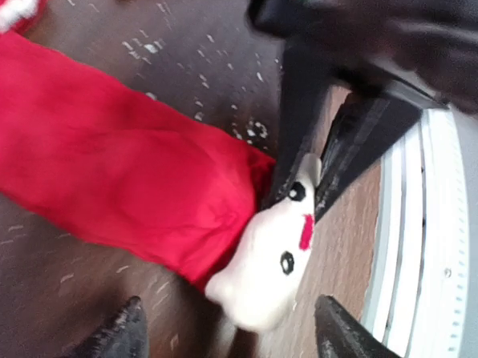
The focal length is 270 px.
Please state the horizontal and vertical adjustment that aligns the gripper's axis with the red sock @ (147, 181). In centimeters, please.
3.6 cm left / 3.7 cm up

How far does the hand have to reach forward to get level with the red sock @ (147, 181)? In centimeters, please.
3.5 cm

